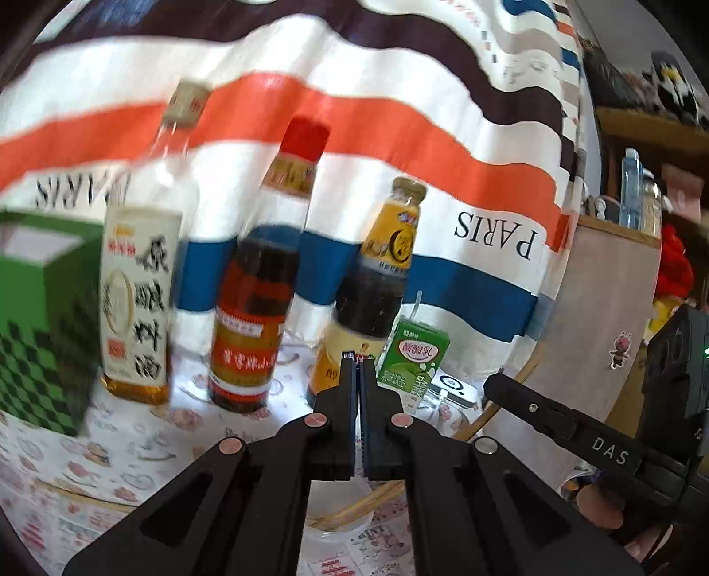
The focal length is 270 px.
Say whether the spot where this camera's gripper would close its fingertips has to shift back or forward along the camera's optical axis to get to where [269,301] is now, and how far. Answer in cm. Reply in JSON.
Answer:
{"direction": "forward", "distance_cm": 7.0}

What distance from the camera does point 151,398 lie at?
171 millimetres

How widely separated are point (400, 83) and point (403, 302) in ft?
0.798

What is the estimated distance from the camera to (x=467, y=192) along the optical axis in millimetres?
303

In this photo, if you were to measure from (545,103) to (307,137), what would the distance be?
1.015ft

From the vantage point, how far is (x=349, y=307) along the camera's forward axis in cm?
24.3

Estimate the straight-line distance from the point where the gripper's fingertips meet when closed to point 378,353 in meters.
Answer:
0.127

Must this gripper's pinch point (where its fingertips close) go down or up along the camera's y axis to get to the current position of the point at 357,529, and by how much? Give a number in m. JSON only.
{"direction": "down", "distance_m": 0.169}

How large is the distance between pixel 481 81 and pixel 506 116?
62 mm

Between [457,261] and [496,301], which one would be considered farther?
[457,261]

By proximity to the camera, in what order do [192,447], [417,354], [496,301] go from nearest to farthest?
[192,447]
[496,301]
[417,354]

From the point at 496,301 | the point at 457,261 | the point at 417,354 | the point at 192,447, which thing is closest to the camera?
the point at 192,447

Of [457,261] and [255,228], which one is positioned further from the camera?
[457,261]

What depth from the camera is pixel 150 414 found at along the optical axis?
0.162 metres

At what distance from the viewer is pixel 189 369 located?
8.82 inches

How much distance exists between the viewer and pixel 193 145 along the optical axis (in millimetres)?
159

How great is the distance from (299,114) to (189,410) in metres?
0.278

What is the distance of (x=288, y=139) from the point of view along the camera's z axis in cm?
17.7

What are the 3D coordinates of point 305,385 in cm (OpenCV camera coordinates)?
(-5.4, 10.3, 29.8)

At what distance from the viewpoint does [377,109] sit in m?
0.203

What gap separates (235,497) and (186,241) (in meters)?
0.183

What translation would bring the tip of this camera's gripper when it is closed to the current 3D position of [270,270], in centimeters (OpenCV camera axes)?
(-6.2, -5.4, 6.6)

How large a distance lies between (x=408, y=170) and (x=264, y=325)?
0.624ft

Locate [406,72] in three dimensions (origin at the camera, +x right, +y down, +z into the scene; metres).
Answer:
(0.050, -0.209, 0.188)

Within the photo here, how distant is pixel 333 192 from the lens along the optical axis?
22.9 cm

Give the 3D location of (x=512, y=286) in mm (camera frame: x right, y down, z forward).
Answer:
(175, -11, 262)

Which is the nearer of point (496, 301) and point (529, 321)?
point (496, 301)
